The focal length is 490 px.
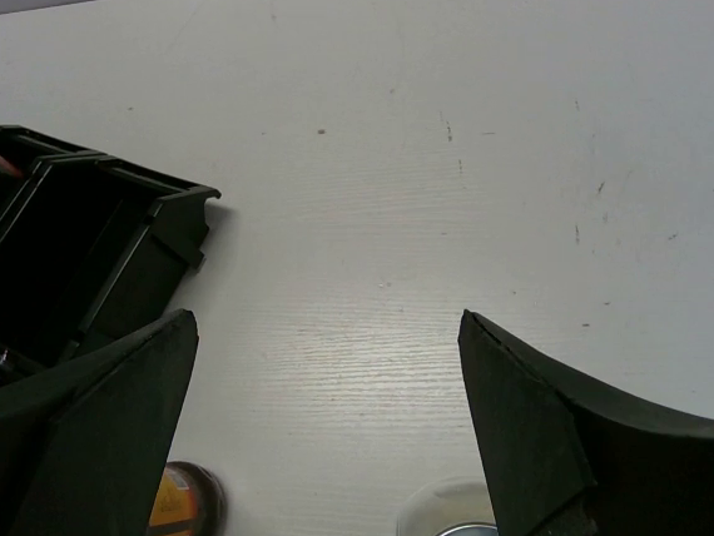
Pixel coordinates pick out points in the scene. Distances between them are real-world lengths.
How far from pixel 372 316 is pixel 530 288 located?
0.116 meters

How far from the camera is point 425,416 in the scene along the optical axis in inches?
13.12

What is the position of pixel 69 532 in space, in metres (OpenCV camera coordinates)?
(-0.049, 0.045, 0.082)

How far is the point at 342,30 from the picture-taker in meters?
0.480

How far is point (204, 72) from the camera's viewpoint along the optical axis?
49.1cm

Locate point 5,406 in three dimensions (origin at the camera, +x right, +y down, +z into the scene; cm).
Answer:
(-5.5, 2.2, 7.5)

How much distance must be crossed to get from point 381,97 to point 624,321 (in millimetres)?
271

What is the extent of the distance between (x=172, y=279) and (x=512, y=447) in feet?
1.113

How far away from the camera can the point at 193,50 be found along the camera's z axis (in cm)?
50.5

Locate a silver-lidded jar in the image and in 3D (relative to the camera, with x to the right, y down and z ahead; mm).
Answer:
(454, 531), at (43, 116, 214)

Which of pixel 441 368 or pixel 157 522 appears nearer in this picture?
pixel 157 522

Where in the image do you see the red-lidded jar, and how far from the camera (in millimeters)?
(178, 512), 274 millimeters

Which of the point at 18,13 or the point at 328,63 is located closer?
the point at 328,63

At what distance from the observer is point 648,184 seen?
1.208ft

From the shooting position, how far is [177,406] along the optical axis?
0.132 metres

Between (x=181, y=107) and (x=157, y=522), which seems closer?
(x=157, y=522)

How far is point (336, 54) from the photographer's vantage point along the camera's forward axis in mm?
470

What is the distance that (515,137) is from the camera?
0.403m
